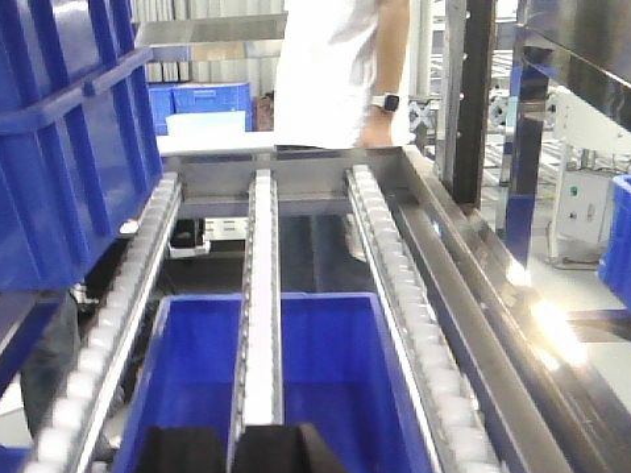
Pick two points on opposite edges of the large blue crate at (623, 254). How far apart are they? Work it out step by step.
True span ≈ 20.1 cm
Edges: (623, 175), (623, 302)
Span in the image = 302 − 175 = 127 px
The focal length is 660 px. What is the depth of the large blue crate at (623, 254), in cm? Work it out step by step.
Distance = focal length × true span ÷ span in the image = 660 × 20.1 ÷ 127 = 104.5 cm
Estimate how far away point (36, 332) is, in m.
0.642
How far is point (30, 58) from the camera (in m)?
0.586
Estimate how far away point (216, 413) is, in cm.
103.7
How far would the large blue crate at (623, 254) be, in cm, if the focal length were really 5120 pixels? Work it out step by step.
Distance = focal length × true span ÷ span in the image = 5120 × 20.1 ÷ 127 = 810.3 cm
